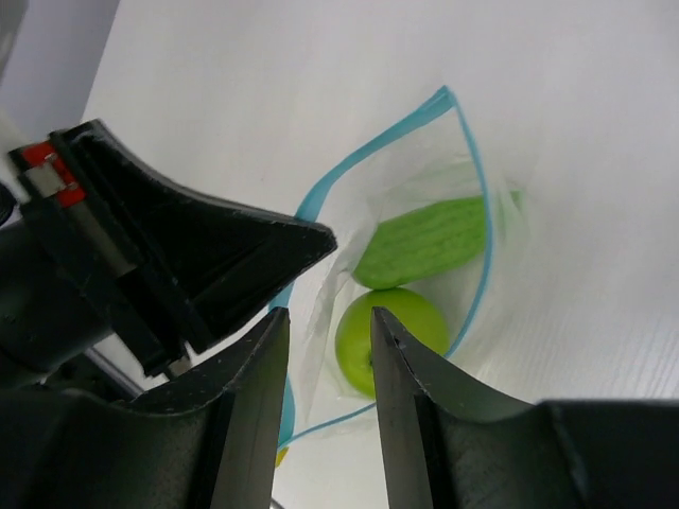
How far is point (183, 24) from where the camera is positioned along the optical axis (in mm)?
512

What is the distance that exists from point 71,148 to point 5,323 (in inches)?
2.55

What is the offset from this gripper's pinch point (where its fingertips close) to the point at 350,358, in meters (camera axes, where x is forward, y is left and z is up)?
(0.134, -0.011, -0.048)

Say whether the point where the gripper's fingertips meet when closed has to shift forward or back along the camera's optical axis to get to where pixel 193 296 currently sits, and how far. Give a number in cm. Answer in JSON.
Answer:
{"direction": "forward", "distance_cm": 2.5}

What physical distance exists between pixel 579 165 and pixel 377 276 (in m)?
0.166

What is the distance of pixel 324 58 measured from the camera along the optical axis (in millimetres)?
407

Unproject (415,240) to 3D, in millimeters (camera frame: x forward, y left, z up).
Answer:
(288, -53, 12)

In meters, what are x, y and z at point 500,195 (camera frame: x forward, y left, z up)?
(0.318, -0.123, 0.048)

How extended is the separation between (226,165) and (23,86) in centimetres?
38.0

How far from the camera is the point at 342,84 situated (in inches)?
15.49

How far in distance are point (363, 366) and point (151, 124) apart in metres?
0.424

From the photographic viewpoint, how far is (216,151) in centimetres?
46.1

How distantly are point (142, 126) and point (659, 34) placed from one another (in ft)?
1.739

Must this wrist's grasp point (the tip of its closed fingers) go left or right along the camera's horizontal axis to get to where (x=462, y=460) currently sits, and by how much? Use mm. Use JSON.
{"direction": "right", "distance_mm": 19}

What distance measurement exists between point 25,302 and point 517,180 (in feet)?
1.004

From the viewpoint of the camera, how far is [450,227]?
0.950 feet

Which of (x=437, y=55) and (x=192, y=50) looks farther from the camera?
(x=192, y=50)

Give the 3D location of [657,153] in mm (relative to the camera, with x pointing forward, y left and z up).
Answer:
(274, -212, 70)

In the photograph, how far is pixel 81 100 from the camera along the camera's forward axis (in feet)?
1.991

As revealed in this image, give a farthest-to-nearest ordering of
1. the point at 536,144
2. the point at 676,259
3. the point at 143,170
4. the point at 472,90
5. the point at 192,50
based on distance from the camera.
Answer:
the point at 192,50, the point at 472,90, the point at 536,144, the point at 676,259, the point at 143,170

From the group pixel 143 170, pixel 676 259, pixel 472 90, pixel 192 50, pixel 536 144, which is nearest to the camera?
pixel 143 170

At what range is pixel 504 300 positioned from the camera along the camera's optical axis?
0.309 m

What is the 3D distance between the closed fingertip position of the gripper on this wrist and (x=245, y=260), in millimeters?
59

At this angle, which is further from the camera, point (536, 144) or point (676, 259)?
point (536, 144)

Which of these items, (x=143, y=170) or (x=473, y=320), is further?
(x=473, y=320)

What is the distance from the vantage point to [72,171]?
0.130 meters

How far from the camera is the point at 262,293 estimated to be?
197mm
